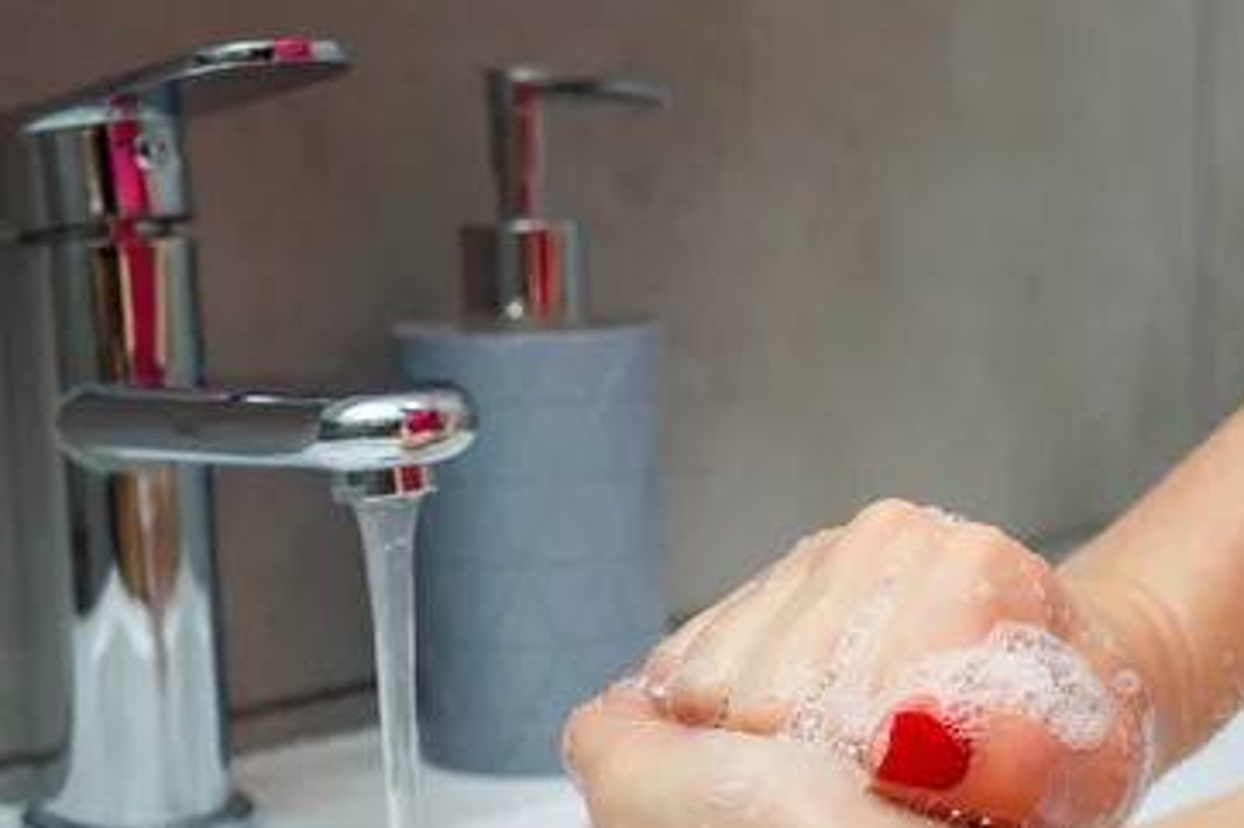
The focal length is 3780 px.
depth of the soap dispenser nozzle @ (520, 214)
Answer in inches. 36.6 in.
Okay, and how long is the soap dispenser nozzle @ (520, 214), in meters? 0.061 m.
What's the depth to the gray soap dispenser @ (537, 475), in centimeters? 93.4 cm.
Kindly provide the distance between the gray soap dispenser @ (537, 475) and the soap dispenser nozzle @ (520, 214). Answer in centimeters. 6.4 cm.
